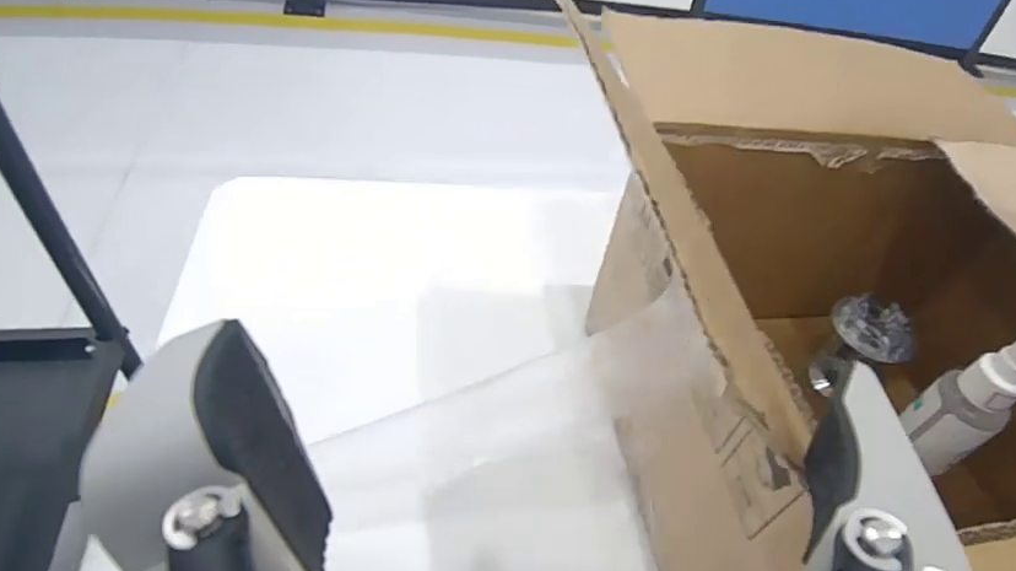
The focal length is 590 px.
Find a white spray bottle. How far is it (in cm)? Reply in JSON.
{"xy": [974, 394], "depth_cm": 29.2}
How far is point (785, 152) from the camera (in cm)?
33.1
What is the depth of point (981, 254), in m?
0.402
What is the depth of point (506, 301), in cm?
43.2
